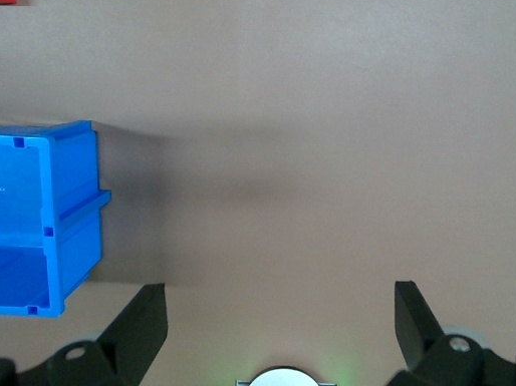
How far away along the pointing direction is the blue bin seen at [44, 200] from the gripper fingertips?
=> About 12.5 inches.
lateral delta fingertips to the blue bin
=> Close to 12.3 inches left.
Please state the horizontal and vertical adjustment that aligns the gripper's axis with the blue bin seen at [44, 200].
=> Shift 12.3 inches left and 1.7 inches down.
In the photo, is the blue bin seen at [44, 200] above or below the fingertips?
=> The blue bin seen at [44, 200] appears above the fingertips in the photo.
